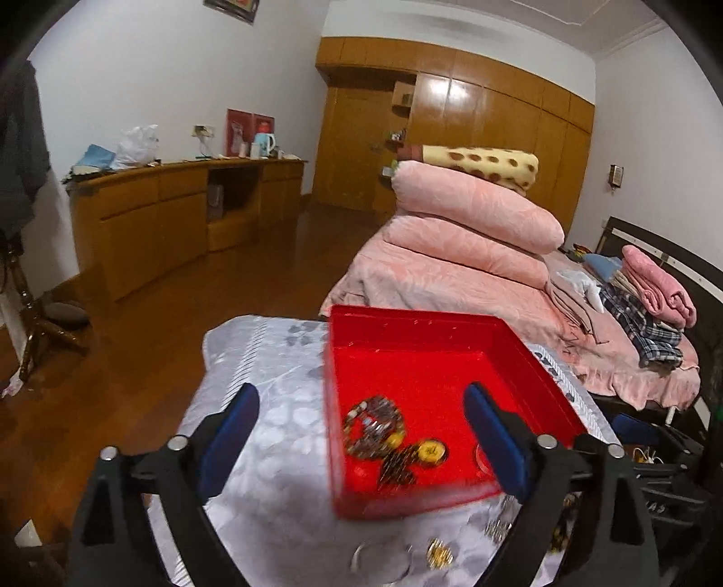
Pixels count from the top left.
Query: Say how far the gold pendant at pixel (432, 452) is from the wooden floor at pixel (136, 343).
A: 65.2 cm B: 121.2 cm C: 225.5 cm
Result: B
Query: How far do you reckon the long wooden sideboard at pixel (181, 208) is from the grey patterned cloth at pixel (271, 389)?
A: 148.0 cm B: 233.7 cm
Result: A
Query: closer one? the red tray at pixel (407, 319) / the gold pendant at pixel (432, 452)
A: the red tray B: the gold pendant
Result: B
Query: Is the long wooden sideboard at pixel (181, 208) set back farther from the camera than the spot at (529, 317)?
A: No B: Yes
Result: B
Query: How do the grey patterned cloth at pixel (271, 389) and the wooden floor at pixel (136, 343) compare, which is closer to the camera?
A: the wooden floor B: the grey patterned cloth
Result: B
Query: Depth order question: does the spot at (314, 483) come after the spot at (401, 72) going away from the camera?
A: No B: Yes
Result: A
